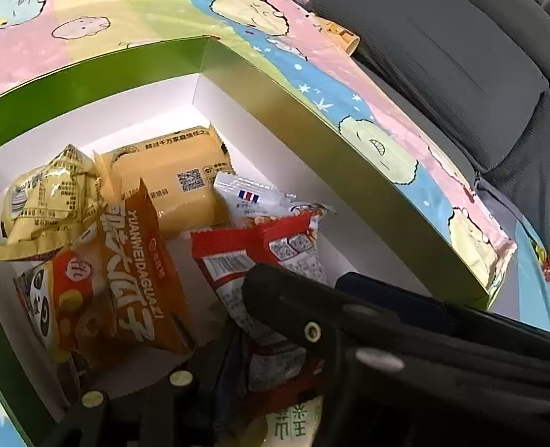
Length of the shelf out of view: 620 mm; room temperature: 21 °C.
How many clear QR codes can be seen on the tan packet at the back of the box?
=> Just one.
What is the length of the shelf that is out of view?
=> 620 mm.
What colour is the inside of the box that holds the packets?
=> The inside of the box is white.
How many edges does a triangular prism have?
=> Nine edges.
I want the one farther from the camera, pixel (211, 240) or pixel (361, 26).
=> pixel (361, 26)
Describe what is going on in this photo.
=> A black gripper is reaching into an open box of small wrapped packets. The box rests on a cloth with a colourful cartoon pattern, and dark padded furniture can be seen behind it.
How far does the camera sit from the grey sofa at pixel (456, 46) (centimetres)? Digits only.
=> 49.8
